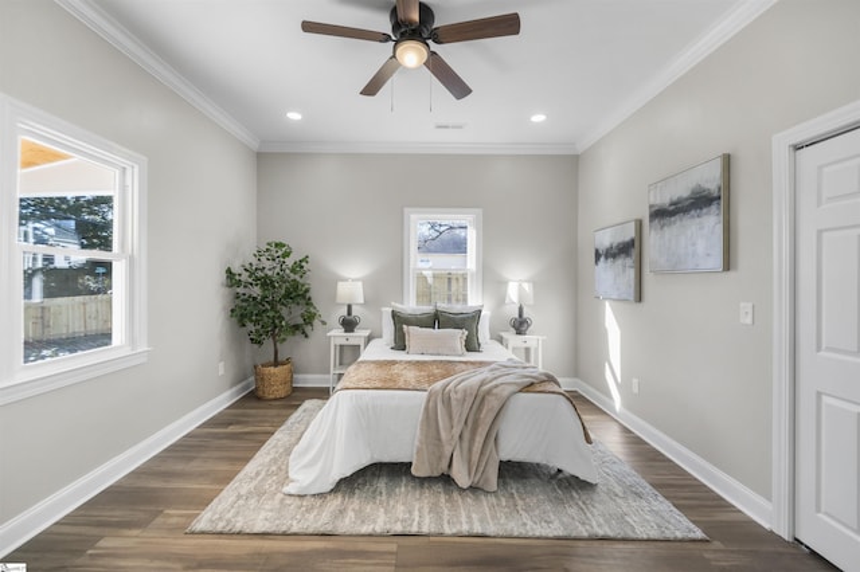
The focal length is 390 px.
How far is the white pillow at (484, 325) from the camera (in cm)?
432.0
